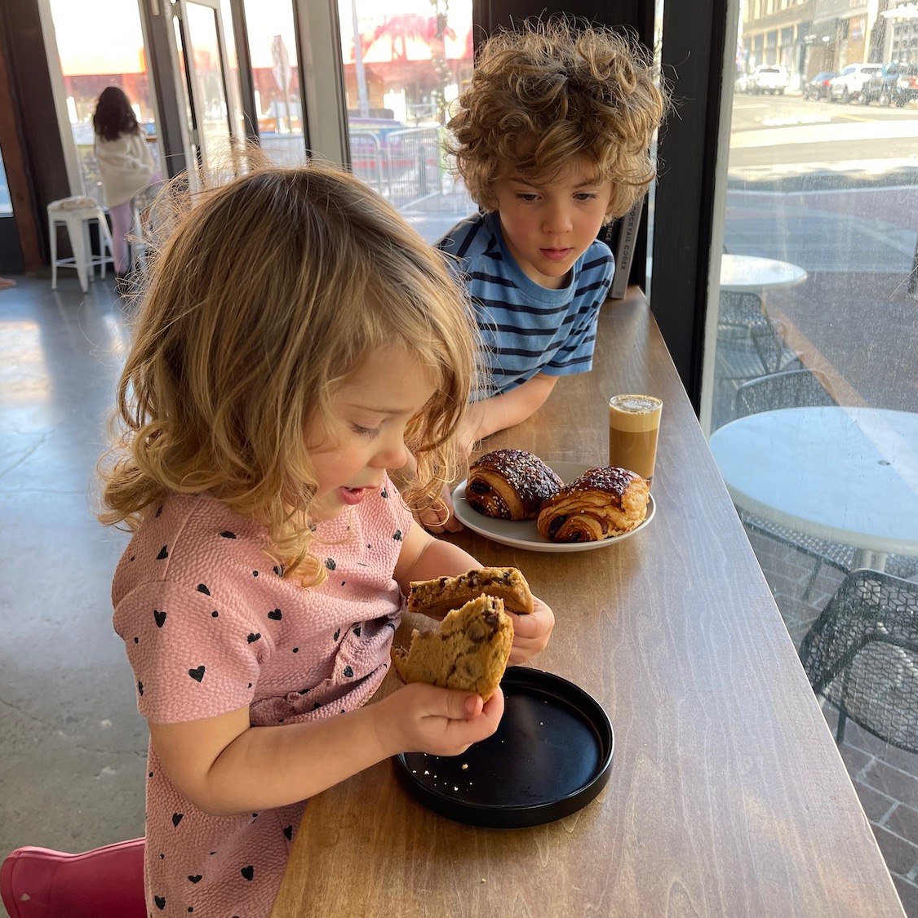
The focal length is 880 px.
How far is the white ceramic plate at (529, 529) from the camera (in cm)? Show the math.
Edge pixels: (452, 506), (655, 506)
True span ≈ 28.2 cm
Apparent span = 655 − 452 = 203 px
Depth = focal length × true span / apparent span = 880 × 28.2 / 203 = 122.2 cm
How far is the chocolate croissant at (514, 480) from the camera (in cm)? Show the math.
Edge pixels: (466, 485), (564, 485)
True span ≈ 13.9 cm
Apparent span = 564 − 466 = 98 px
Depth = focal length × true span / apparent span = 880 × 13.9 / 98 = 124.8 cm
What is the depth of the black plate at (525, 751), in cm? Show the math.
Edge pixels: (435, 812), (587, 693)
True span ≈ 17.7 cm
Apparent span = √((587 − 435)² + (812 − 693)²) = 193 px
Depth = focal length × true span / apparent span = 880 × 17.7 / 193 = 80.7 cm
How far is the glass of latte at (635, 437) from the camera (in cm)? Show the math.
Edge pixels: (636, 393), (627, 469)
True span ≈ 11.6 cm
Apparent span = √((636 − 627)² + (469 − 393)²) = 77 px
Depth = focal length × true span / apparent span = 880 × 11.6 / 77 = 132.6 cm
